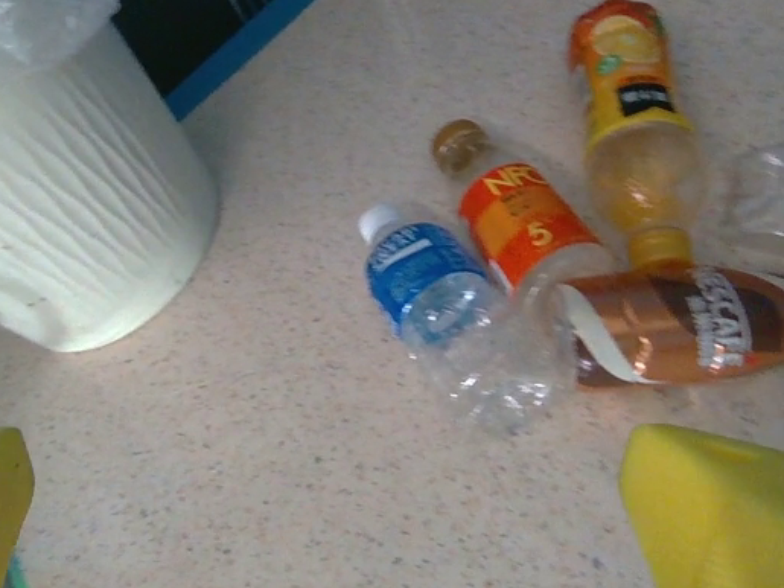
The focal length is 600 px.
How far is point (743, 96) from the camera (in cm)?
39.2
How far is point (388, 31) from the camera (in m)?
0.585
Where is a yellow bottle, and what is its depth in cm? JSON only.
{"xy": [644, 174], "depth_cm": 32.7}
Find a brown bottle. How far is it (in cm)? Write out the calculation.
Position in the image: (675, 323)
Opposite edges: (674, 265), (679, 382)
Apparent span = √((679 − 674)² + (382 − 265)²) = 117 px
True span ≈ 5.6 cm
Depth = focal length × true span ÷ apparent span = 600 × 5.6 ÷ 117 = 28.7 cm
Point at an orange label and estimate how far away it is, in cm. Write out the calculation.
Position in the image: (519, 221)
Opposite edges: (479, 249), (559, 196)
Apparent span = √((559 − 479)² + (249 − 196)²) = 96 px
True span ≈ 5.4 cm
Depth = focal length × true span ÷ apparent span = 600 × 5.4 ÷ 96 = 33.8 cm
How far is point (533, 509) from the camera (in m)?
0.301
